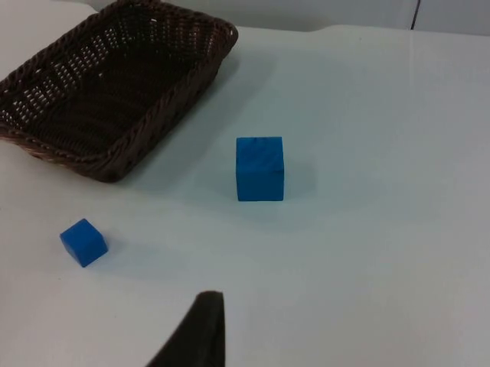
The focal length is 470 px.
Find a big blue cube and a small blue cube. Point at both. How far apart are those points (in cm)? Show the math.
Big blue cube: at (260, 169), depth ≈ 46.8 cm
Small blue cube: at (83, 241), depth ≈ 44.5 cm
Difference across the image ≈ 18.3 cm
Depth difference = 46.8 - 44.5 = 2.3 cm
Total distance = √(difference across the image² + depth difference²) = √(18.3² + 2.3²) = 18.4 cm
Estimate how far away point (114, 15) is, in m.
0.638
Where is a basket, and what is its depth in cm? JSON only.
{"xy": [115, 85], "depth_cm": 62.6}
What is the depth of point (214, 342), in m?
0.092
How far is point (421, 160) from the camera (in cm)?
53.8
